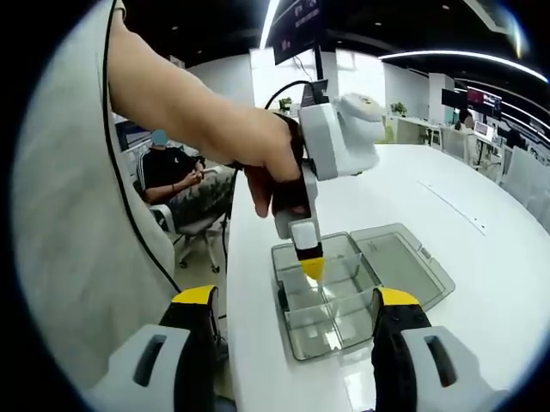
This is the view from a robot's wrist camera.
Is pixel column 293, row 153 less than 9.6 inches away from where the picture was taken? Yes or no? yes
please estimate depth for pixel column 403, row 181
Reply in plain English. The camera is separated from pixel column 403, row 181 by 19.3 inches.
is the seated person seen at column 176, row 184 nearer to camera compared to pixel column 352, row 149
Yes or no? no
